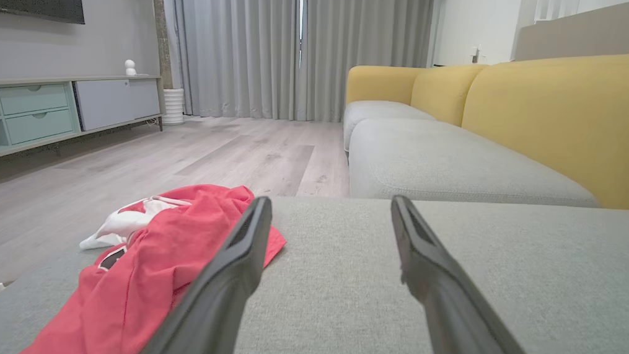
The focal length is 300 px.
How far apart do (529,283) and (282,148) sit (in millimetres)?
2152

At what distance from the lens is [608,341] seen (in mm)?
227

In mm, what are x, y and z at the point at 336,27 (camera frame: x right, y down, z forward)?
(257, -1703, 3446)

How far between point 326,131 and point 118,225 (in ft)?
9.602

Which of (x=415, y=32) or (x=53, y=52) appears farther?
(x=415, y=32)

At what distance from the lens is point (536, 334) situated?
0.234 meters

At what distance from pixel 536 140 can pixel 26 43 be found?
2.810m

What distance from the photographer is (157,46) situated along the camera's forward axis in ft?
10.731

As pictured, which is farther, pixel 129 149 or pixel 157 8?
pixel 157 8

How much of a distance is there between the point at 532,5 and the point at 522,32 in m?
0.157

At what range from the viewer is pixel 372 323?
246mm

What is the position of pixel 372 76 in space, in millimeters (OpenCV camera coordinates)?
(537, -923, 2769)

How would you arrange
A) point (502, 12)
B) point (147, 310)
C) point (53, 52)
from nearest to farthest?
point (147, 310), point (502, 12), point (53, 52)

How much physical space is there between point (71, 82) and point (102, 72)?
791mm

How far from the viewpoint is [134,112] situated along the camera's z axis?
245.7 cm

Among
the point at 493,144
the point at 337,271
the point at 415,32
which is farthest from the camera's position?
the point at 415,32

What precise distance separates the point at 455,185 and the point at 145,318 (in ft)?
2.143

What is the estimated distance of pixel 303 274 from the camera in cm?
30.5

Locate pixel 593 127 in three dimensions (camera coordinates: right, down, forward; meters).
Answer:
(0.746, -0.133, 0.751)

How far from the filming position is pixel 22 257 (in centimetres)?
95.6

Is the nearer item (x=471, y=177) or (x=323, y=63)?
(x=471, y=177)

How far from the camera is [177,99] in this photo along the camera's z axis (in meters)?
3.107

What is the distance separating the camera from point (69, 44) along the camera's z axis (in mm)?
2215
